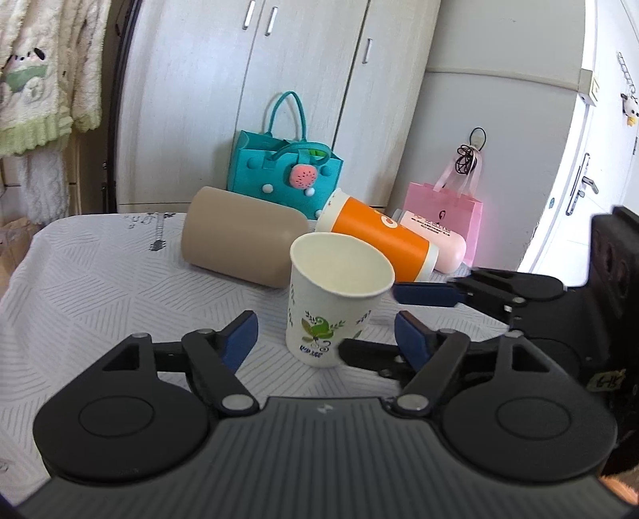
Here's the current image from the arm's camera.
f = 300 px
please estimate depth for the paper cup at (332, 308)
16.6 cm.
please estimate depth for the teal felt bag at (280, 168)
72.6 cm.
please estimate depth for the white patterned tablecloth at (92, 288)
19.5 cm.
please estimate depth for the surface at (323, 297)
16.3 cm.
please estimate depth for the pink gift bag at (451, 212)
89.8 cm.
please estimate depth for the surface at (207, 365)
7.4 cm.
